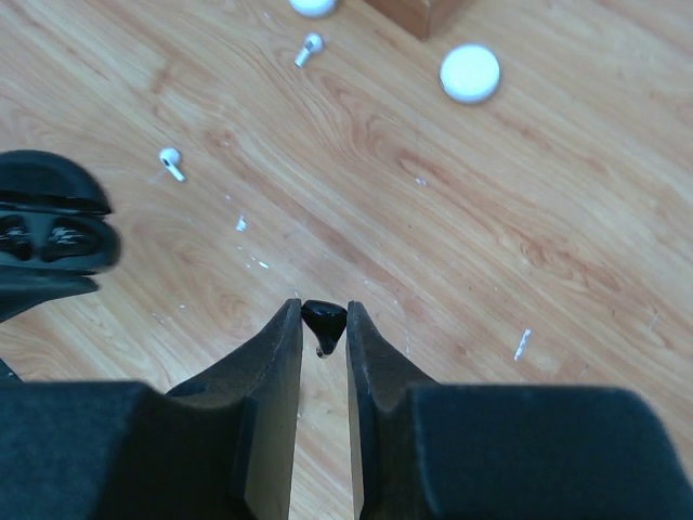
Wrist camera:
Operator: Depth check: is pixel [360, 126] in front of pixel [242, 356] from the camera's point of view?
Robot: no
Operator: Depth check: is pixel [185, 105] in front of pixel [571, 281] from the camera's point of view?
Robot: no
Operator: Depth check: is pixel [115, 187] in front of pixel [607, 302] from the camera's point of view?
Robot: no
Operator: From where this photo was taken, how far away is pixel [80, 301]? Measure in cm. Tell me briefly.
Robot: 37.0cm.
